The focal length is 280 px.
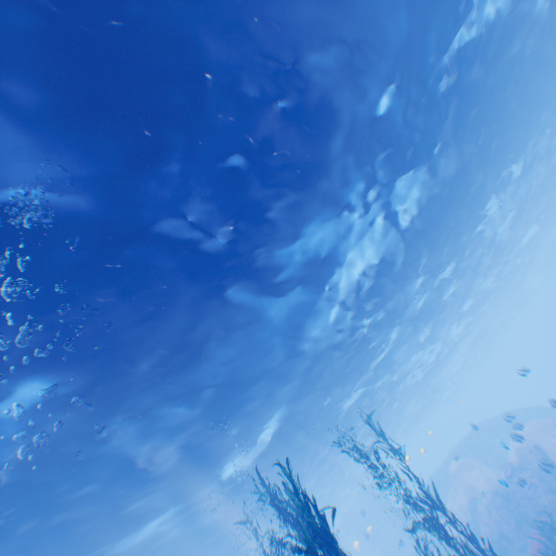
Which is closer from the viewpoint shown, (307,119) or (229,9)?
(229,9)

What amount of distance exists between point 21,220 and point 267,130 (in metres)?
6.43

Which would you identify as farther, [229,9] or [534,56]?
[534,56]

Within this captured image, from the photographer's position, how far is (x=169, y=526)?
51.8 feet

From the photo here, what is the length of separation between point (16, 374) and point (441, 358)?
39313 mm

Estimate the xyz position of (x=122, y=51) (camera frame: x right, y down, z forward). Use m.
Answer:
(-3.17, -4.61, 5.66)

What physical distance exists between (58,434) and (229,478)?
11778mm

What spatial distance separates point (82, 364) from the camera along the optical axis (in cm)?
832

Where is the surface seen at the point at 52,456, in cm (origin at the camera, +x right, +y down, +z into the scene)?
(-748, 592, 922)

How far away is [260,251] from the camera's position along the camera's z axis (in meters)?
10.1

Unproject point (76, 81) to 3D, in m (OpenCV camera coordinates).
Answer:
(-3.98, -3.88, 5.48)

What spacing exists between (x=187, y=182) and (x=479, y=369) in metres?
73.6

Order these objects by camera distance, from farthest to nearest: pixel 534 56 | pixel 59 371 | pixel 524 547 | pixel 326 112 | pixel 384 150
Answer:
pixel 524 547
pixel 534 56
pixel 384 150
pixel 326 112
pixel 59 371

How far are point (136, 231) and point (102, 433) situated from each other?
7.70 metres

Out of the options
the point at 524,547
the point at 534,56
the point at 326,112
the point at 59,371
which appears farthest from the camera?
the point at 524,547

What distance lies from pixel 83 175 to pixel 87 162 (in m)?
0.32

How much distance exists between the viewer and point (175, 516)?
51.4ft

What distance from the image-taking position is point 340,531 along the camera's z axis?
121 feet

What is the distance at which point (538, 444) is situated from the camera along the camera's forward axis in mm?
19922

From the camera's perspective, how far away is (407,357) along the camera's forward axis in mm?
26297

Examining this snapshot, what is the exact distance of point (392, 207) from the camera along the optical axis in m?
13.5

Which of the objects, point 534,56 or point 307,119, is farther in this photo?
point 534,56

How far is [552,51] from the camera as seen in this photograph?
15.3 meters
